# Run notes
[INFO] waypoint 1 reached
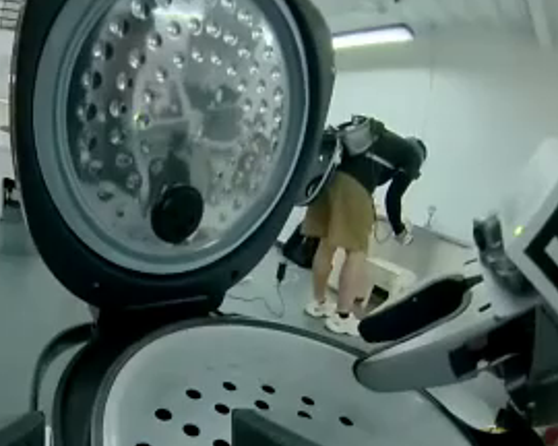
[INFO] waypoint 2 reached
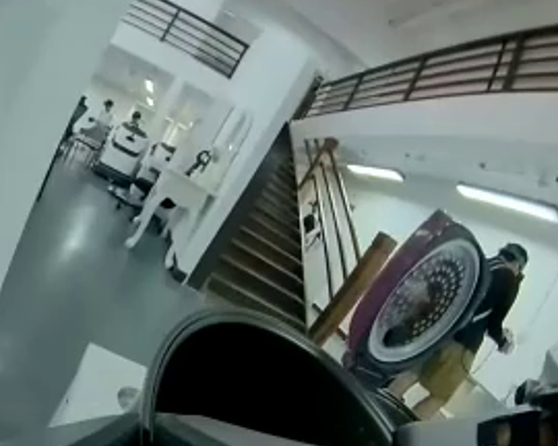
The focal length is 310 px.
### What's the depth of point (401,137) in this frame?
3.776 meters

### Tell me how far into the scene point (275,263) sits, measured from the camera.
3.439 meters

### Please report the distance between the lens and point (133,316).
1.590 meters

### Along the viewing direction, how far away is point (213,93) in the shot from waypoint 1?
0.217 meters

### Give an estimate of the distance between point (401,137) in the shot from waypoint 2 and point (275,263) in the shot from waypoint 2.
2.037 meters

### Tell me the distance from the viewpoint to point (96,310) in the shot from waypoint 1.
0.179 meters

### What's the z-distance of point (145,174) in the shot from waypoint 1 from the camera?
0.193 meters

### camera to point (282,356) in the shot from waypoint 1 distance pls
0.237 meters

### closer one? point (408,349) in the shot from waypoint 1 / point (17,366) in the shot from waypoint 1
point (408,349) in the shot from waypoint 1

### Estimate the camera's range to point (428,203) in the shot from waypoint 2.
4.307 meters

